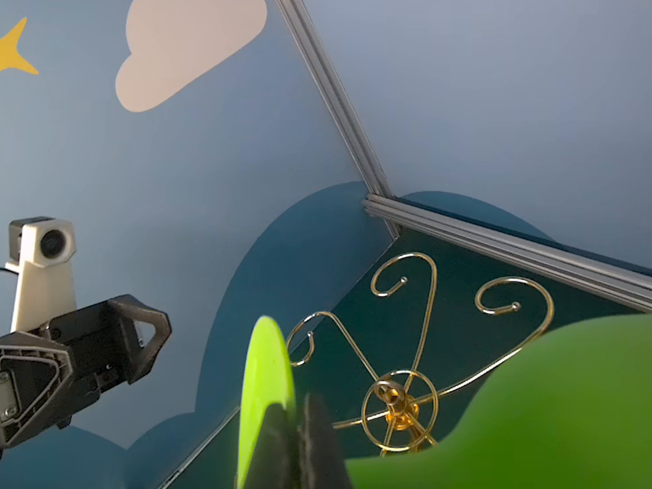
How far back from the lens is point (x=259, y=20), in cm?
I'd say 76.2 centimetres.

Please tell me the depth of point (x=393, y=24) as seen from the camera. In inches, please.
Somewhere near 25.1 inches.

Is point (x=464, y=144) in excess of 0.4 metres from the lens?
Yes

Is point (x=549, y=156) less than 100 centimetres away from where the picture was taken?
Yes

